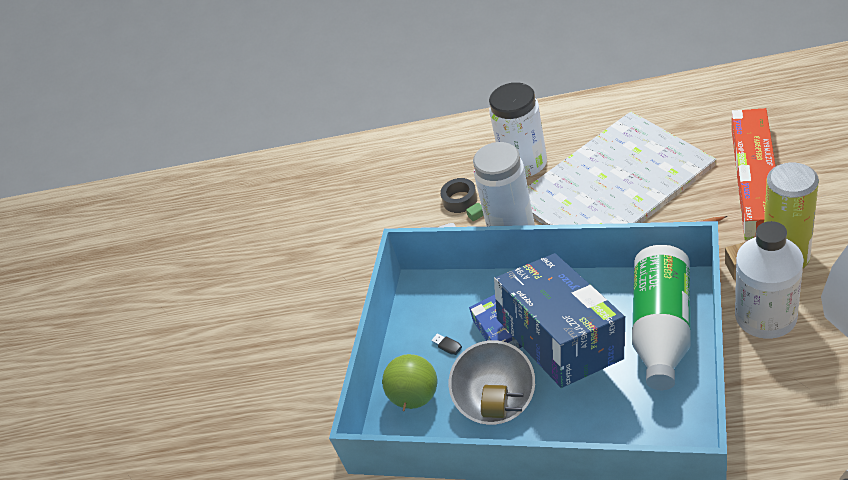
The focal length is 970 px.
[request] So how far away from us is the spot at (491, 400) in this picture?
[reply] 1.059 meters.
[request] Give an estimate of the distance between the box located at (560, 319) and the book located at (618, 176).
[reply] 0.329 meters.
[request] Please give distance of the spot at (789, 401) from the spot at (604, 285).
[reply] 0.253 meters.
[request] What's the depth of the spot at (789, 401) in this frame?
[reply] 1.024 meters.
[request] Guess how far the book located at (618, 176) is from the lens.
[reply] 1.284 meters.
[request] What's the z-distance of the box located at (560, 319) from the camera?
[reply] 1.023 meters.
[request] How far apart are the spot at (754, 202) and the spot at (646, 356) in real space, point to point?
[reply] 0.264 meters.
